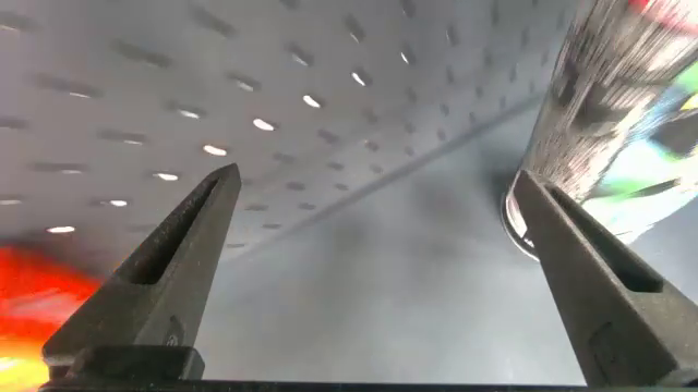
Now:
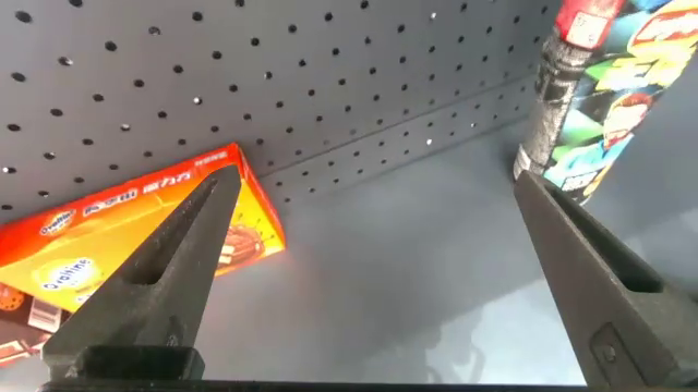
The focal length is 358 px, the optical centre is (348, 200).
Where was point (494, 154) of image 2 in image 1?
[477, 172]
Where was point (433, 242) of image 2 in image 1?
[392, 337]
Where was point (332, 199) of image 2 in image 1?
[235, 269]
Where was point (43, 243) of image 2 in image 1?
out of view
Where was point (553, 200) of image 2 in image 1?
on the gripper
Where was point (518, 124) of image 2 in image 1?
[508, 121]
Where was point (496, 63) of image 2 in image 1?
[476, 37]
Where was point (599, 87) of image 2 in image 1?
out of view
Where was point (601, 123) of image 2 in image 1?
[690, 156]
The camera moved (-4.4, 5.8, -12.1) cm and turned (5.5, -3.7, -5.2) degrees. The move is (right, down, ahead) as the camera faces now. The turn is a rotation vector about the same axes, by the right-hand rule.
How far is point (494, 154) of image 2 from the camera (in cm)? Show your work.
In image 1: (477, 172)
Lens distortion: small
Without the rotation = (477, 172) rotated by (-5.5, 3.7, 5.2) degrees = (504, 219)
Shift in y = 219 - 154 = 65 px
Pixels from centre = 219 - 200 = 19 px
Depth = (focal length * move down - pixels from centre * move ahead) / shift = (358 * 5.8 - 19 * (-12.1)) / 65 = (2076.4 - (-229.9)) / 65 = 2306.3 / 65 = 35.5 cm
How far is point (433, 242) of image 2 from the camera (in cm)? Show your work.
In image 1: (392, 337)
Lens distortion: small
Without the rotation = (392, 337) rotated by (-5.5, 3.7, 5.2) degrees = (403, 384)
Shift in y = 384 - 242 = 142 px
Pixels from centre = 384 - 200 = 184 px
Depth = (focal length * move down - pixels from centre * move ahead) / shift = (358 * 5.8 - 184 * (-12.1)) / 142 = (2076.4 - (-2226.4)) / 142 = 4302.8 / 142 = 30.3 cm
